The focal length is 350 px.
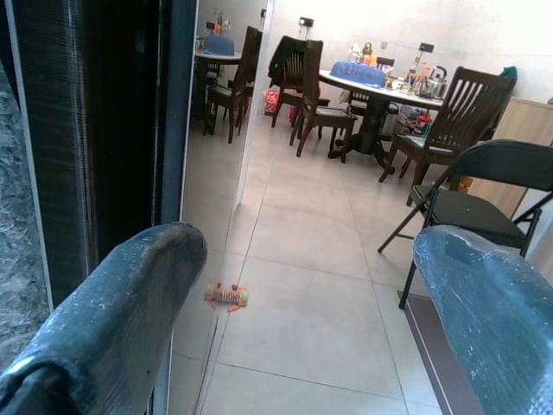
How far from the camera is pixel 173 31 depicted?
0.20 meters

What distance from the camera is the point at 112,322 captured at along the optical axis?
0.06 m

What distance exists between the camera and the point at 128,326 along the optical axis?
0.06 m

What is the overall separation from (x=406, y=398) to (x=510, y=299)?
3.553 feet

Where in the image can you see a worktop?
(398, 94)

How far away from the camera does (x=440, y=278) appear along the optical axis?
8.7cm

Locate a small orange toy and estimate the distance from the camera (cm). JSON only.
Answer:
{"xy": [227, 296], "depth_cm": 116.6}

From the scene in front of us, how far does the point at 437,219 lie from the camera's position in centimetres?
116.6

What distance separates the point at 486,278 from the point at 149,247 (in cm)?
7.0

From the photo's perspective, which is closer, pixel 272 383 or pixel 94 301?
pixel 94 301

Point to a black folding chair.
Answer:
(475,198)

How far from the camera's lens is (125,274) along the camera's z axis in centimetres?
6.6

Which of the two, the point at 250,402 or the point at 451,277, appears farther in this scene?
the point at 250,402

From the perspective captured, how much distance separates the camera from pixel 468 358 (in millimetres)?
75

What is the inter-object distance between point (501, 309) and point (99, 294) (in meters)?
0.07

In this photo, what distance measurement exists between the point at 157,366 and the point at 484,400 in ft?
0.22

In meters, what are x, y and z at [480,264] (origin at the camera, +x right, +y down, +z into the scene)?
(0.043, 0.013, 0.074)

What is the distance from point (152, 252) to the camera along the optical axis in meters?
0.07

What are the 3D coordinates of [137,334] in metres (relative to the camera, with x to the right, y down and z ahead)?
(-0.026, 0.024, 0.064)

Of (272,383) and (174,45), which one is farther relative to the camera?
(272,383)
